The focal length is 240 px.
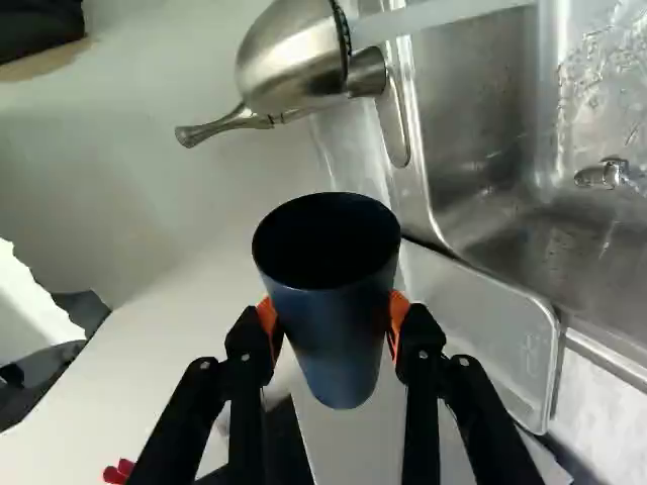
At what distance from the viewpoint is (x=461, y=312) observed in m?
0.393

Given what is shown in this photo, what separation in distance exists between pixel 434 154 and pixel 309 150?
8.26 inches

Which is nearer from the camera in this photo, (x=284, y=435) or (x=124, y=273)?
(x=124, y=273)

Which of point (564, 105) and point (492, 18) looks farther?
point (564, 105)

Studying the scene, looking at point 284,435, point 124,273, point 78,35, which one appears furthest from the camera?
point 284,435

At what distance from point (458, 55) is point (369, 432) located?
21.60 inches

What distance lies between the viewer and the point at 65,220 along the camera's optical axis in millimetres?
340

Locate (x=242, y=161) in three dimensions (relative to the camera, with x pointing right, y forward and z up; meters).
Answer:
(-0.149, 0.398, 0.149)

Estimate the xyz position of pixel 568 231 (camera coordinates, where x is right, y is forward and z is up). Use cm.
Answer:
(30.5, 30.6, 2.5)

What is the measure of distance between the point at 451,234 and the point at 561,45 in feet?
0.895

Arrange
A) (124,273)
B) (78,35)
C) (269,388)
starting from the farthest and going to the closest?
(269,388), (124,273), (78,35)

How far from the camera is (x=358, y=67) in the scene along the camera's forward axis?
0.290 metres

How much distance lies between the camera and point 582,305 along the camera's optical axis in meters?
0.230

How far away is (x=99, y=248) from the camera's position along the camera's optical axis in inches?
14.40

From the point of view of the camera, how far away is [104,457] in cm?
48.0

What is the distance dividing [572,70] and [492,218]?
0.680 ft

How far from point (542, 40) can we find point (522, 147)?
0.131 m

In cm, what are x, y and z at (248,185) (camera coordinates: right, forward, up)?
(-14.5, 41.3, 11.3)

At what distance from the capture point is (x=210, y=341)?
1.585 ft

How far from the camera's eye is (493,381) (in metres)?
0.385

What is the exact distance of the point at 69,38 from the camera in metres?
0.274

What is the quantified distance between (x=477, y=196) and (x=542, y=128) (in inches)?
4.92

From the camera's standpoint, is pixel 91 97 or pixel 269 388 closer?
pixel 91 97
